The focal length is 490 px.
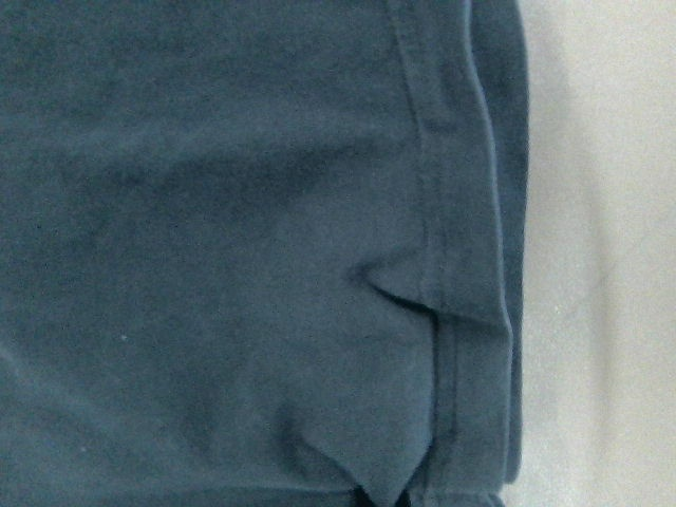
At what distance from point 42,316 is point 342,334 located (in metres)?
0.098

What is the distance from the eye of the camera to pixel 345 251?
15.0cm

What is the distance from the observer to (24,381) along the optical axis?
15.9 cm

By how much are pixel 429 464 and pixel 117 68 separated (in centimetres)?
16.3

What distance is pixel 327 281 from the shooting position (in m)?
0.153

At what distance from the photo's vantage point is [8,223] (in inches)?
6.07

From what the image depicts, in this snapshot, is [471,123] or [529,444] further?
[529,444]

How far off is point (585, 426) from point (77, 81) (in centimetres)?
19.8

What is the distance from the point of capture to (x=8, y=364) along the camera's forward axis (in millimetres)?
159

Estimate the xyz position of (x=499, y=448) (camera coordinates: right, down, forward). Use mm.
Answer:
(54, 66, 164)

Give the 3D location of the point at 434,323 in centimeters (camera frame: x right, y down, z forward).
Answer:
(3.1, 2.3, 15.8)

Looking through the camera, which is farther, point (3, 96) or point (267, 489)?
point (267, 489)

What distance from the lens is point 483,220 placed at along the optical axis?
0.148 metres

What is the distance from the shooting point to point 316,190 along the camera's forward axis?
0.152 m

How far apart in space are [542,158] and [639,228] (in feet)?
0.127

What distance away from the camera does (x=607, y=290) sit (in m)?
0.158

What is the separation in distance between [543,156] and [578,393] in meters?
0.080

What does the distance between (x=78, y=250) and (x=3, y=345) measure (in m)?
0.039

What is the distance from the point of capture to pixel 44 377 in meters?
0.159

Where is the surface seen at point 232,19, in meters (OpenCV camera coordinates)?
(-0.031, -0.069, 0.144)

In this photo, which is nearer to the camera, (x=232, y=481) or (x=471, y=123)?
(x=471, y=123)
